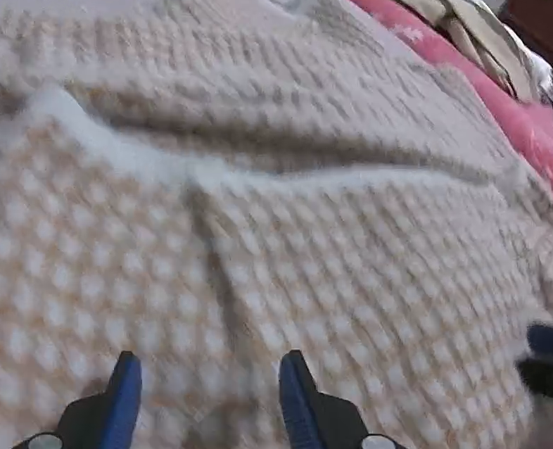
Camera-to-spot at pixel 454,387 range?
=> 150 mm, roughly.
Say whether the spot at pixel 346,59 sits closer to the lens than the spot at pixel 214,220 does. Write 1 for yes and 0 for no.
=> 0
How far away does the spot at pixel 466,45 sit from the point where this was shot?
=> I'd estimate 635 mm.
Looking at this photo, what's the depth of the spot at pixel 303,301?
=> 166 mm or so.
Let me know whether the spot at pixel 42,100 is farther from the camera than 60 mm. Write 1 for yes and 0 for no.
=> 1
How far would I have to move to get from the spot at pixel 214,220 to the spot at pixel 346,59 in a straight line?
=> Approximately 241 mm.
Depth to the spot at pixel 429,13, please.
=> About 668 mm from the camera.
